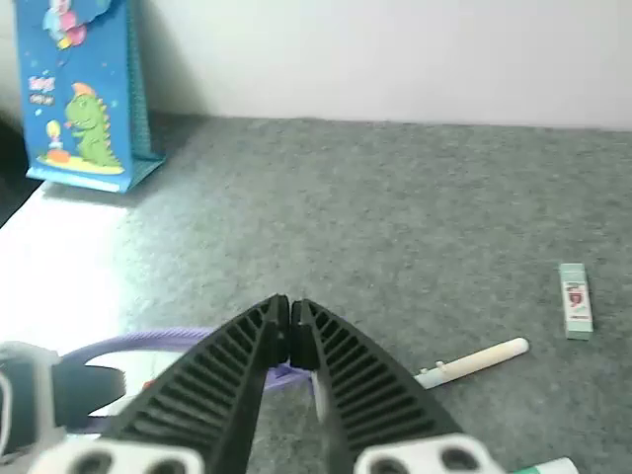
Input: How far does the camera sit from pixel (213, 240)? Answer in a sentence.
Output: It's about 51.4 centimeters away.
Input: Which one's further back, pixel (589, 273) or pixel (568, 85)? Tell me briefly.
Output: Probably pixel (568, 85).
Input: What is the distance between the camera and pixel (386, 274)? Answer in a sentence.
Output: The depth is 41.4 centimeters.
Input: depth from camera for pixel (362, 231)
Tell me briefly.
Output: 45.1 centimeters or so.
